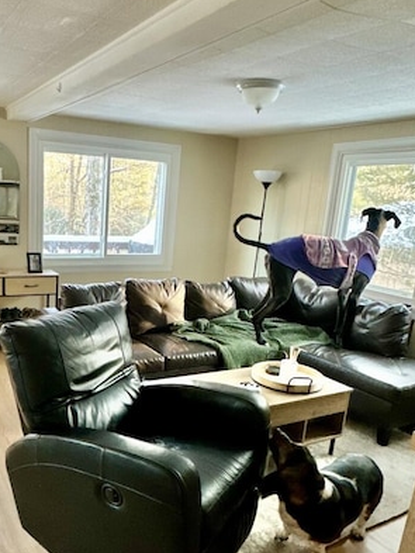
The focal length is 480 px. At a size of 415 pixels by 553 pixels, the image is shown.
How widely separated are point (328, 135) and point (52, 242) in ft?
9.49

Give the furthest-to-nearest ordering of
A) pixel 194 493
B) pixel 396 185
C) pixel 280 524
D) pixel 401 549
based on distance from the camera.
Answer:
pixel 396 185 → pixel 280 524 → pixel 194 493 → pixel 401 549

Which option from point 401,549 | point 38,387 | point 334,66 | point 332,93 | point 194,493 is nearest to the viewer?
point 401,549

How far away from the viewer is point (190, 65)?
2842 mm

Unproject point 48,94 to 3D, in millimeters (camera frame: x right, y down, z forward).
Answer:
(-1152, -1267, 3412)

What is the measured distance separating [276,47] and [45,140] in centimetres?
286

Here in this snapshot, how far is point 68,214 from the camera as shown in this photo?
16.2ft

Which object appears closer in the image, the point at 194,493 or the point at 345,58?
the point at 194,493

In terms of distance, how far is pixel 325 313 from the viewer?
431 centimetres

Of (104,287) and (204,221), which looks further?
(204,221)

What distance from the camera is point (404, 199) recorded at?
448 centimetres

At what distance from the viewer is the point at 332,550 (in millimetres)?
2167

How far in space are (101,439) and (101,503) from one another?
0.69ft

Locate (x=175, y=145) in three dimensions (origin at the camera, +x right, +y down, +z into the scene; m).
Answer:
(-0.42, -1.42, 5.52)

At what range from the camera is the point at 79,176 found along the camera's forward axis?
495 cm

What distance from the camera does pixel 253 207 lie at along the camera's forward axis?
585 cm

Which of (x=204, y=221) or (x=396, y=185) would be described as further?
(x=204, y=221)

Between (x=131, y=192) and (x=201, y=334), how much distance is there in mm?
2226

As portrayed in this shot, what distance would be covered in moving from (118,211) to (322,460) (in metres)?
3.40

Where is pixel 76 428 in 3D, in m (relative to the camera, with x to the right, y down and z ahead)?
(-0.51, 0.58, 1.73)

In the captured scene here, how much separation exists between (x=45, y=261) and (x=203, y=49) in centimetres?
306

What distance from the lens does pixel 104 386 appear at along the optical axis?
2.06m

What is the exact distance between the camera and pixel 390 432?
10.9ft
